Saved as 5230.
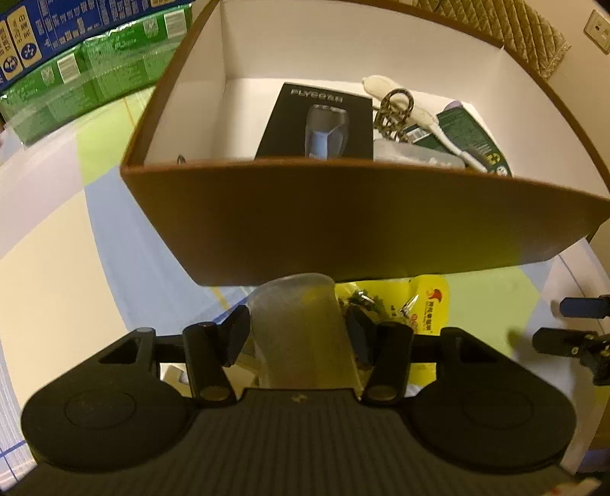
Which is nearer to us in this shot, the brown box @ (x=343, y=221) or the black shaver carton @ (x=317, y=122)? brown box
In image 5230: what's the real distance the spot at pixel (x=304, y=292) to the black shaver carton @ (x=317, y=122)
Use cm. 12.1
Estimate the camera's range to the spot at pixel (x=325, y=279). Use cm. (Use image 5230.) 15.8
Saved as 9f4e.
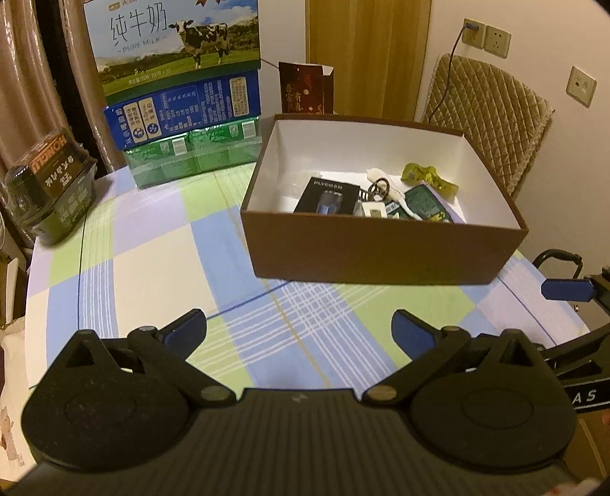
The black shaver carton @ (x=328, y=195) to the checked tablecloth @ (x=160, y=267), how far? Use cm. 26.3
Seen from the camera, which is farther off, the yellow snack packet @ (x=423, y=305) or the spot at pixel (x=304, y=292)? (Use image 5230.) yellow snack packet @ (x=423, y=305)
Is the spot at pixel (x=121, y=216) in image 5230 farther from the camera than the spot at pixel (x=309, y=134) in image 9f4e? Nope.
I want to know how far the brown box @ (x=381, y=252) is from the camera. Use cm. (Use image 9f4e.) 30.3
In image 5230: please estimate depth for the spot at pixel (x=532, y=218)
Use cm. 12.1
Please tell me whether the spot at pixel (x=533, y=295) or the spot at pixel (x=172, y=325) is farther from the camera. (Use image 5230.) spot at pixel (x=533, y=295)
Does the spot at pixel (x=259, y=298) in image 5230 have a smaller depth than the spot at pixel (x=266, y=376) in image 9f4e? Yep.
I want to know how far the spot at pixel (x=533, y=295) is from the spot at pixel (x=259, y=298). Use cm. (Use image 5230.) 24.7
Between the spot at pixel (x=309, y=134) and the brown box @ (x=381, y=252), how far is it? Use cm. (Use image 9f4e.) 25.4
